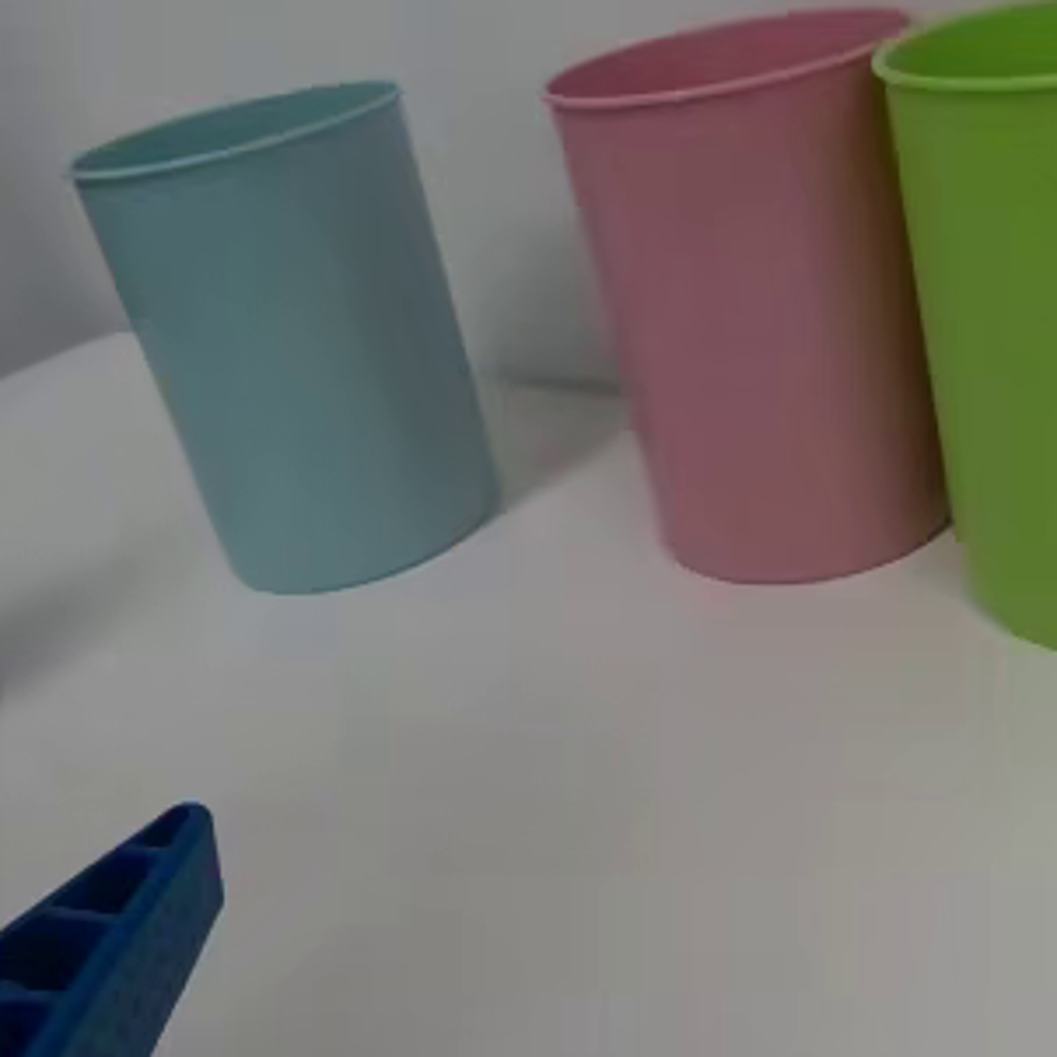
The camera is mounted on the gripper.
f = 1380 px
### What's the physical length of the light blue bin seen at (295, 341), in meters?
The real-world length of the light blue bin seen at (295, 341) comes to approximately 0.264 m.

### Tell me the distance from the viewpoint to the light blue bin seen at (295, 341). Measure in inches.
From the viewpoint of this photo, the light blue bin seen at (295, 341) is 24.0 in away.

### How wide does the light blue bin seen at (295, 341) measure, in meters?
The span of the light blue bin seen at (295, 341) from edge to edge is 0.144 m.

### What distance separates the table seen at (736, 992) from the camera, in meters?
The range from the camera to the table seen at (736, 992) is 0.409 m.

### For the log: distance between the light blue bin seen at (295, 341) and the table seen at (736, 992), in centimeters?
The direct distance between the light blue bin seen at (295, 341) and the table seen at (736, 992) works out to 34.7 cm.

